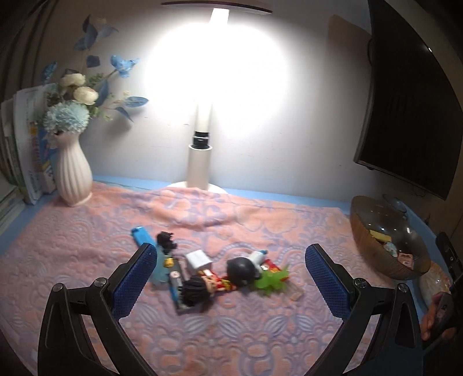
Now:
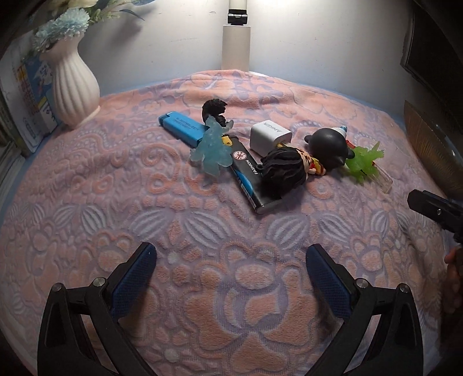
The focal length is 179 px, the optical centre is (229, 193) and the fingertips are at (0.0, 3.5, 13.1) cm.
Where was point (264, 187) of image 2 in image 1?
[183, 298]
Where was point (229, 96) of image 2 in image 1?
[182, 219]
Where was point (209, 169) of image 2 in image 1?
[154, 281]
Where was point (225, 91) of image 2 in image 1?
[180, 213]
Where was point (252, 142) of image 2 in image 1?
[187, 263]
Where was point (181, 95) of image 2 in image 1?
[150, 210]
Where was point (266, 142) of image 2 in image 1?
[192, 268]
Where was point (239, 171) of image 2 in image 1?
[171, 285]
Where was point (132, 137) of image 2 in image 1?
[112, 239]
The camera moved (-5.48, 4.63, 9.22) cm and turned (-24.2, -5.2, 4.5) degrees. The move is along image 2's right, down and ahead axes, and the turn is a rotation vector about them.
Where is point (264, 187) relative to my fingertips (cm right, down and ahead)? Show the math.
Same point in image 1: (183, 298)
Lens distortion: too large to triangulate
Estimated depth ~ 12.7 cm
Right of the camera = (x - centre x) * depth / focal length = (264 - 229) * 12.7 / 179 = 2.5 cm
Down from the camera = (y - centre y) * depth / focal length = (187 - 193) * 12.7 / 179 = -0.4 cm
From the fingertips = (right, down, depth) - fingertips = (2.5, -0.4, 12.7) - (0.0, 3.5, 13.1) = (2.5, -3.9, -0.4) cm
Between the fingers? no
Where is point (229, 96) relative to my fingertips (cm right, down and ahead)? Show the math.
Same point in image 1: (182, 219)
Lens distortion: too large to triangulate
Estimated depth ~ 20.4 cm
Right of the camera ~ 0.0 cm
Down from the camera ~ -12.3 cm
From the fingertips = (right, down, depth) - fingertips = (0.0, -12.3, 20.4) - (0.0, 3.5, 13.1) = (0.0, -15.8, 7.3) cm
Between the fingers? no
